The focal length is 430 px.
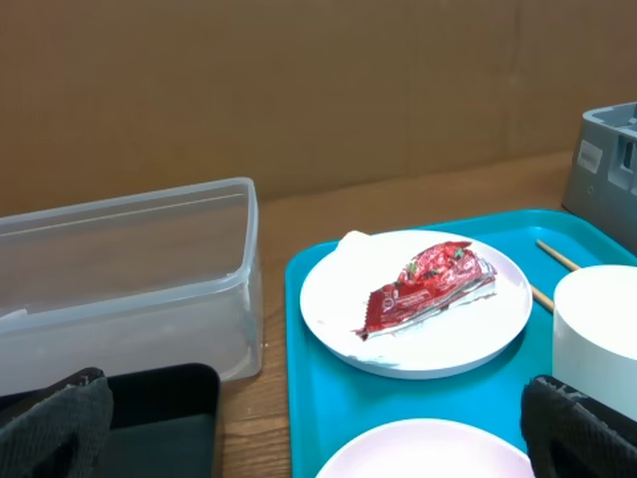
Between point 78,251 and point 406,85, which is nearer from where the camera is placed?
point 78,251

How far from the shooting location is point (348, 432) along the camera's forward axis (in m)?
0.28

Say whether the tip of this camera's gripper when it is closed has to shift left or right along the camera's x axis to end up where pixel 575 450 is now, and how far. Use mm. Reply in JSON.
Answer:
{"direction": "right", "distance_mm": 48}

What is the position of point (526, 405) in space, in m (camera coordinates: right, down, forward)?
(0.046, 0.037, 0.095)

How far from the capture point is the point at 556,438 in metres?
0.08

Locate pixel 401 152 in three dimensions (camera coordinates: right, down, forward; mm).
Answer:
(117, -123, 613)

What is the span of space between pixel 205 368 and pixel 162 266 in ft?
0.66

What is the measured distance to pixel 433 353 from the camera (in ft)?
1.03

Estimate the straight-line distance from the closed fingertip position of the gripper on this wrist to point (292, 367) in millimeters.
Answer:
226

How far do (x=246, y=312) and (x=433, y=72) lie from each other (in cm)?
42.7

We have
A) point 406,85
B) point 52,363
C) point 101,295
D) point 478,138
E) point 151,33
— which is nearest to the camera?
point 52,363

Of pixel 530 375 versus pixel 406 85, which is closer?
pixel 530 375

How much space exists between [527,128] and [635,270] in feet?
1.41

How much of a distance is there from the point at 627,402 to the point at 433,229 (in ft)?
0.88

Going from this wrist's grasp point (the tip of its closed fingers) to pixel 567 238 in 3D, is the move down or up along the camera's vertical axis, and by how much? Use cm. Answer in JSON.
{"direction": "up", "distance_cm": 3.5}

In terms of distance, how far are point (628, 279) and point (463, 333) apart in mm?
120

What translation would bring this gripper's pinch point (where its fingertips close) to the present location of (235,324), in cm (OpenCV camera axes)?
(-5.5, 2.4, 19.8)

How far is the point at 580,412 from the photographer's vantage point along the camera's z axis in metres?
0.08

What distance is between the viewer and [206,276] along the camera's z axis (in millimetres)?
461

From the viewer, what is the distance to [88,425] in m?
0.09

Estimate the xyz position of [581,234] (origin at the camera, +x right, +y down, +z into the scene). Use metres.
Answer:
(0.258, -0.005, 0.419)

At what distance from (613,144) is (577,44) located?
0.774 ft

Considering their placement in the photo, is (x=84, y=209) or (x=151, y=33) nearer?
(x=84, y=209)

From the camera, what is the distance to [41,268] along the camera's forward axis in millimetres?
439

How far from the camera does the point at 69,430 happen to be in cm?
8.0

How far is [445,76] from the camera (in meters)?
0.56

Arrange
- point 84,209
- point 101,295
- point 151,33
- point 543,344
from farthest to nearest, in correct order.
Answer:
point 151,33 > point 101,295 > point 84,209 > point 543,344
